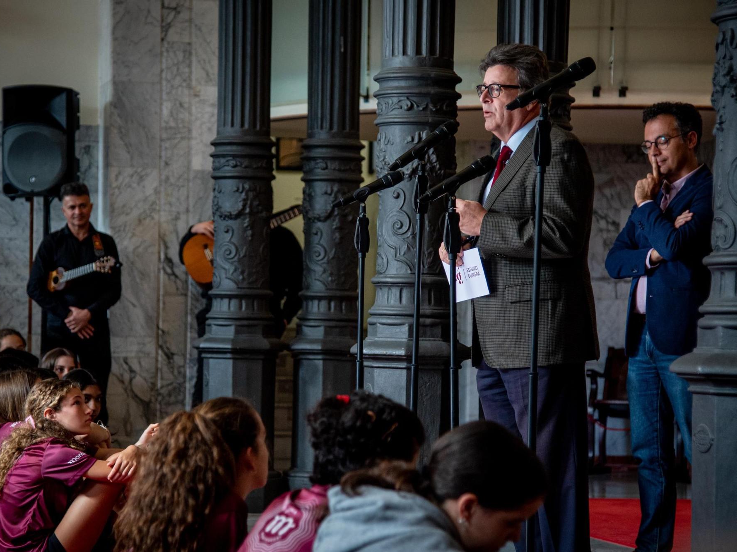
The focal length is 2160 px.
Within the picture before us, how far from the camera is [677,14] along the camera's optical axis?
1549cm

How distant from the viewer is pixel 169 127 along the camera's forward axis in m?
16.8

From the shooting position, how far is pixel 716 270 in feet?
19.9

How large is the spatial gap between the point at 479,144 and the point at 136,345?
12.1 feet

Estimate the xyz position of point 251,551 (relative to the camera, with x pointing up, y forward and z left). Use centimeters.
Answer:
(-53, 418, 23)

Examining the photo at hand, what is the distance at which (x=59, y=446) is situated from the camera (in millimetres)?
6788

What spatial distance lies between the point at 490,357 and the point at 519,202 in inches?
19.2

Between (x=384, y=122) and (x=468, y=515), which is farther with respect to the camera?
(x=384, y=122)

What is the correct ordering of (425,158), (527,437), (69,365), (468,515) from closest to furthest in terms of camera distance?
(468,515) → (527,437) → (425,158) → (69,365)

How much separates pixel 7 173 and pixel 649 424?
8886 millimetres

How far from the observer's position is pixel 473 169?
647 centimetres

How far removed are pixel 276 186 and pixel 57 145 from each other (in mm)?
4909

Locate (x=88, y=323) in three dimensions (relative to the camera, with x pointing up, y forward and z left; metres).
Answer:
(-0.31, 14.12, 1.83)

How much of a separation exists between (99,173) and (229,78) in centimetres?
545

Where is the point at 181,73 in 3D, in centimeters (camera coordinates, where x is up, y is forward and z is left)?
(157, 1682, 145)

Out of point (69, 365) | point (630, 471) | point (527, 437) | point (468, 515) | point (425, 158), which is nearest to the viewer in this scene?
point (468, 515)

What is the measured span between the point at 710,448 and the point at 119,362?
36.1 feet

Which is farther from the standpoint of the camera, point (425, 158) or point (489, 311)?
point (425, 158)

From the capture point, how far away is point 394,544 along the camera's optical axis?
349cm

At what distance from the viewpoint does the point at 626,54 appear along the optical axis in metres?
15.3

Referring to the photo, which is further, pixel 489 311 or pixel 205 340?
pixel 205 340

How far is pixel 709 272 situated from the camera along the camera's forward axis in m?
7.75

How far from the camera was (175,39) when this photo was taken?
16786 millimetres
